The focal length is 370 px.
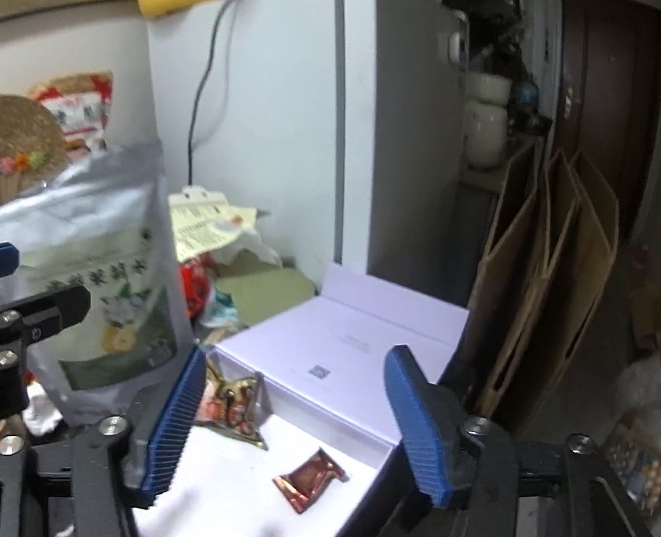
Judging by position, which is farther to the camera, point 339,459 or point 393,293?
point 393,293

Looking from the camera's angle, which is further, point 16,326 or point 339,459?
point 339,459

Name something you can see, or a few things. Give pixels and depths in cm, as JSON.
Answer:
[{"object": "small brown packet", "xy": [312, 478], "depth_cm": 30.9}, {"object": "gold-and-red snack packet", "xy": [231, 405], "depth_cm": 33.4}, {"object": "silver tea pouch", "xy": [102, 273], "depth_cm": 28.1}]

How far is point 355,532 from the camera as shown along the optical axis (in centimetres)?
27.9

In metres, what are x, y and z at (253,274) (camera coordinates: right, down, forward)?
(-0.111, 0.010, 0.535)

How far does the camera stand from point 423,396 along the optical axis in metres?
0.094

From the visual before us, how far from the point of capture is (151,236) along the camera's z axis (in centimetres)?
30.4

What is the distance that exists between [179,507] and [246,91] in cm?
54.2

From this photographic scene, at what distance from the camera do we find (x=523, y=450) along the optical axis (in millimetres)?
71

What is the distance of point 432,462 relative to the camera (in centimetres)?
7.1

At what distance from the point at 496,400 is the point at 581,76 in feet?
9.680

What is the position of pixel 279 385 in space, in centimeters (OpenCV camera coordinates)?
(-4.9, 11.5, 35.2)

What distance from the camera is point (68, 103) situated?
486 millimetres

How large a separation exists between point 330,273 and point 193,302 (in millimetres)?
211

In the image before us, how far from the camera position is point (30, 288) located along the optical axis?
24.2cm

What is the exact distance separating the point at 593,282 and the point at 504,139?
2.351 feet

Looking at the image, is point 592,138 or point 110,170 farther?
point 592,138

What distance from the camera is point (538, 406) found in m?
0.593
